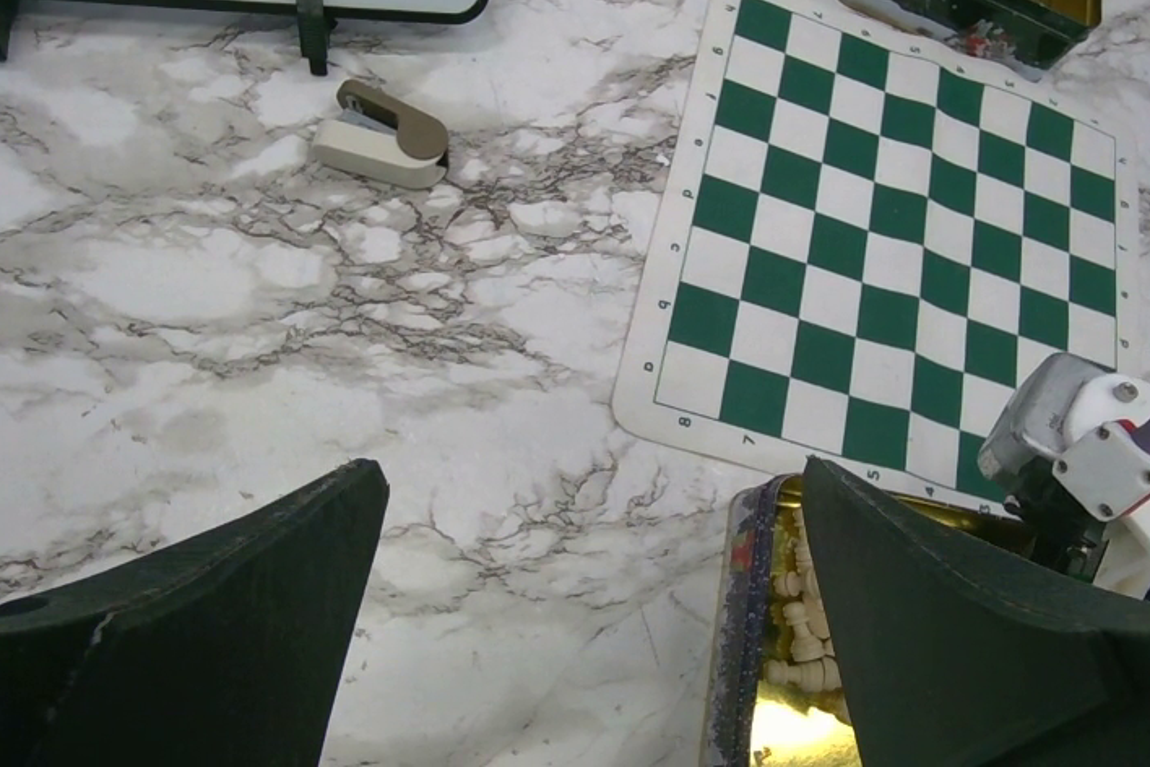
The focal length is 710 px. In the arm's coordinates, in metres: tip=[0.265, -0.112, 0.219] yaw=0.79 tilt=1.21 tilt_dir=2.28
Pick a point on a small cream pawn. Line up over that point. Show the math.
Small cream pawn: pixel (808, 649)
Where the gripper would land: (516, 560)
Gap right in the picture ~ 0.140 m
Gap up in the picture ~ -0.042 m
Picture right, in the arm's axes = (cos(yaw), sin(yaw)) = (cos(0.79), sin(0.79)) = (0.704, 0.710)
Picture up, in the arm's axes = (-sin(yaw), cos(yaw)) = (-0.710, 0.704)
Move = gap right * picture right + gap up * picture up = 0.140 * (0.704, 0.710) + (-0.042) * (-0.710, 0.704) = (0.128, 0.070) m
Goal = tip + move = (0.265, -0.112) + (0.128, 0.070) = (0.393, -0.042) m
Distance to move = sqrt(0.128**2 + 0.070**2) = 0.146 m
Lined up before the move (within 0.02 m)? 0.146 >= 0.02, so no
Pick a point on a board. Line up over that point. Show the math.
Board: pixel (899, 223)
Where the gripper would land: (516, 560)
Gap right in the picture ~ 0.230 m
Gap up in the picture ~ 0.210 m
Picture right, in the arm's axes = (cos(yaw), sin(yaw)) = (cos(0.79), sin(0.79)) = (0.704, 0.710)
Picture up, in the arm's axes = (-sin(yaw), cos(yaw)) = (-0.710, 0.704)
Move = gap right * picture right + gap up * picture up = 0.230 * (0.704, 0.710) + 0.210 * (-0.710, 0.704) = (0.013, 0.311) m
Goal = tip + move = (0.265, -0.112) + (0.013, 0.311) = (0.278, 0.199) m
Distance to move = sqrt(0.013**2 + 0.311**2) = 0.311 m
Lined up before the move (within 0.02 m)? 0.311 >= 0.02, so no
